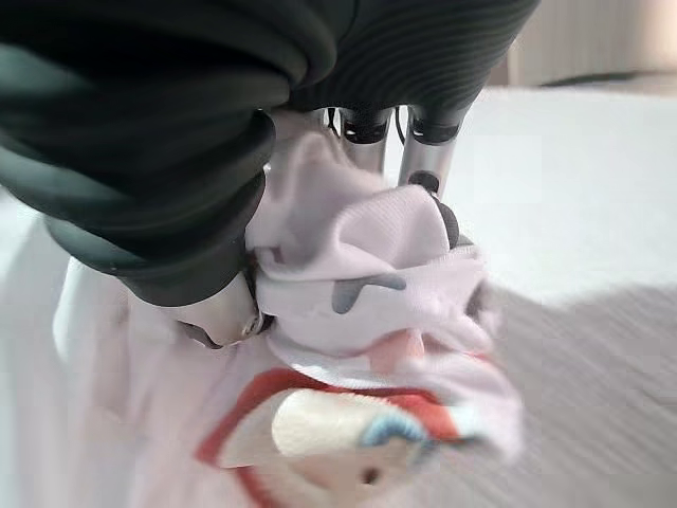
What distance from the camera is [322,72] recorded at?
6.0 cm

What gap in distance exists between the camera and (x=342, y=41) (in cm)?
6.7

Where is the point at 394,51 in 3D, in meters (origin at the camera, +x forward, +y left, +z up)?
(0.071, -0.015, 0.046)

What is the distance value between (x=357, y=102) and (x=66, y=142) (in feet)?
0.215

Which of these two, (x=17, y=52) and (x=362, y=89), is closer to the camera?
(x=17, y=52)

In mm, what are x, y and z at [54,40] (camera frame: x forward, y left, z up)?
(38, 31, 27)

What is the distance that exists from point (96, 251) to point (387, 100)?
76 millimetres

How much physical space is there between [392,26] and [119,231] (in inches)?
2.54

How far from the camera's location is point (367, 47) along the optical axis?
0.069 meters

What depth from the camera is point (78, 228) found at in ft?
0.211

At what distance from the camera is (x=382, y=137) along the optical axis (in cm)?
11.6

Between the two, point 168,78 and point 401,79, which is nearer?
point 168,78

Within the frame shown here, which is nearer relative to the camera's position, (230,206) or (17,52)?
(17,52)

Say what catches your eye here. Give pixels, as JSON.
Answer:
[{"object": "bunched white-pink garment", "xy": [370, 266]}]

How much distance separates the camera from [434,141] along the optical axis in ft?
0.339

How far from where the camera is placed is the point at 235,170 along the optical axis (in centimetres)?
6.0

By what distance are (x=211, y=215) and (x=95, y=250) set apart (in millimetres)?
24

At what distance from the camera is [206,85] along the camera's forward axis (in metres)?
0.047
